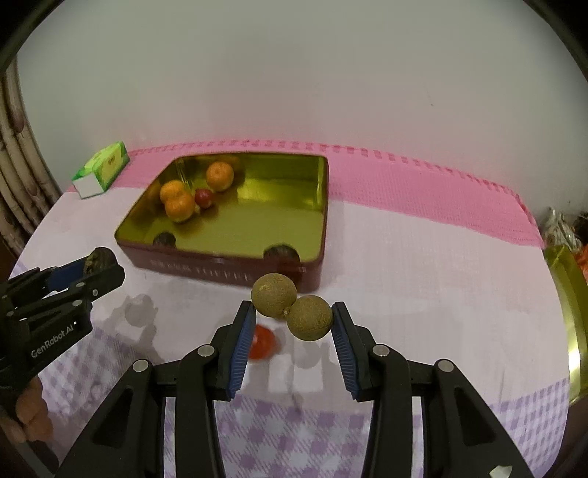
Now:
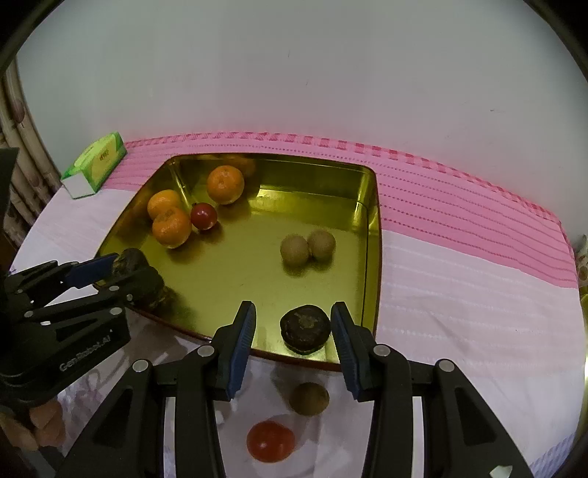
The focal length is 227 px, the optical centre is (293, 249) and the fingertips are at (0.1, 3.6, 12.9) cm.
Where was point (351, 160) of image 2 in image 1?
[315, 156]
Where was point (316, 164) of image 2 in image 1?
[286, 157]
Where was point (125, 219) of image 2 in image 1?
[139, 205]
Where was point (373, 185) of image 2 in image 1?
[327, 168]
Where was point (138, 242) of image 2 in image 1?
[147, 225]
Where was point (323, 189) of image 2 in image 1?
[292, 176]
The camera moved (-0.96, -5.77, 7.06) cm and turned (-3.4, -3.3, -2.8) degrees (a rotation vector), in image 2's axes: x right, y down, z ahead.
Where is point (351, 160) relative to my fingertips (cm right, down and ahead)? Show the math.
Same point in image 1: (315, 156)
Lens distortion: small
With the camera's turn undone = (315, 156) rotated by (3.4, 3.3, 2.8) degrees = (334, 141)
Parallax in y = 141 − 160 = -19 px
Pixels from centre = 141 − 249 = -108 px
Depth = (focal length × move down − pixels from centre × move ahead) / parallax = (227 × (-5.77) − (-108) × 7.06) / (-19) = (-1309.79 − (-762.48)) / (-19) = -547.31 / (-19) = 28.8 cm
Right of the camera ≈ 7.9 cm
Down from the camera ≈ -12.3 cm
From the fingertips = (right, down, depth) − fingertips = (7.9, -12.3, 28.8) − (0.1, 3.6, 12.9) = (7.8, -15.9, 15.9) cm
Is that point where the fingertips would close? no
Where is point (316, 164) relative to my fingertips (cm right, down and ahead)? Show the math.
Same point in image 1: (286, 157)
Lens distortion: too large to triangulate
Depth ≈ 21.0 cm
Right of the camera ≈ 2.3 cm
Down from the camera ≈ -8.3 cm
From the fingertips = (right, down, depth) − fingertips = (2.3, -8.3, 21.0) − (0.1, 3.6, 12.9) = (2.2, -11.9, 8.1) cm
Is that point where the fingertips would close? no
